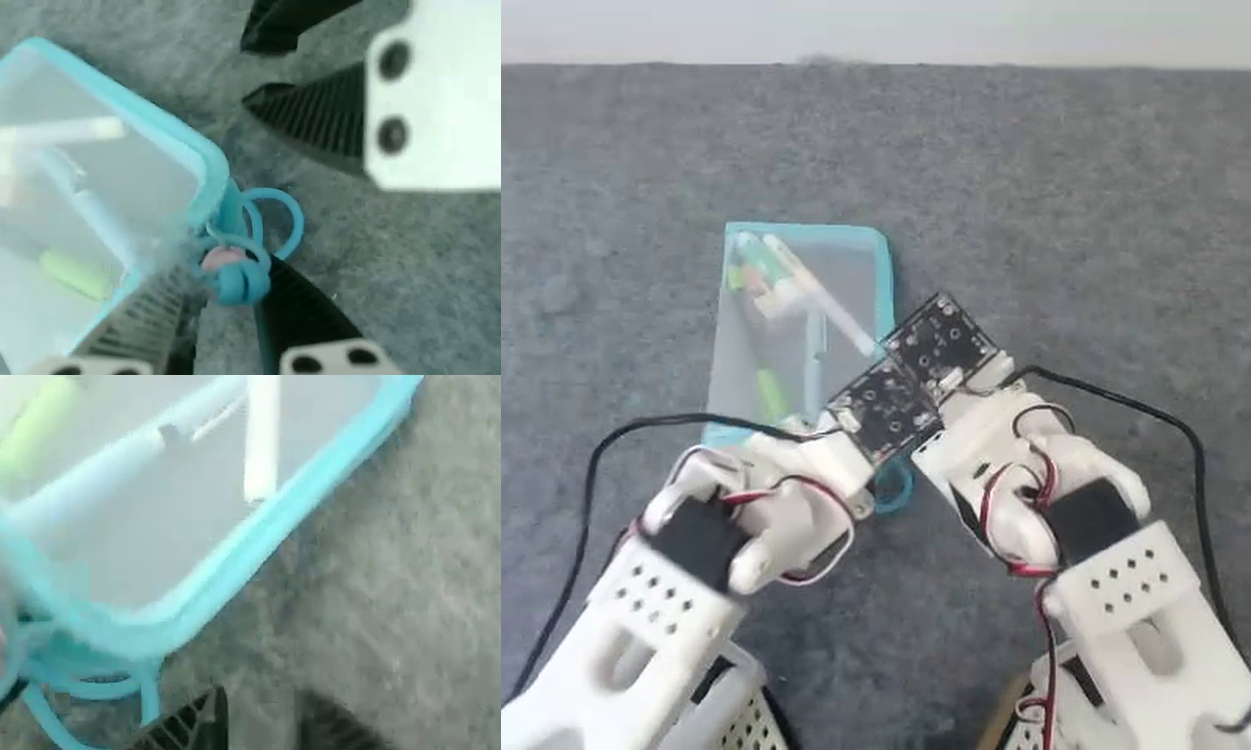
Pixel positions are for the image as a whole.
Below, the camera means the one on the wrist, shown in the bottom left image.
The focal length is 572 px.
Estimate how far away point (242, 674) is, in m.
0.216
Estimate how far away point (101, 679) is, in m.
0.203
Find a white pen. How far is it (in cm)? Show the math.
Position in the image: (264, 411)
Opposite edges: (248, 398), (279, 399)
Span in pixels = √((279 − 248)² + (399 − 398)²) = 31 px
True span ≈ 1.4 cm
Depth = focal length × true span ÷ span in pixels = 572 × 1.4 ÷ 31 = 25.8 cm
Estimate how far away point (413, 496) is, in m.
0.249
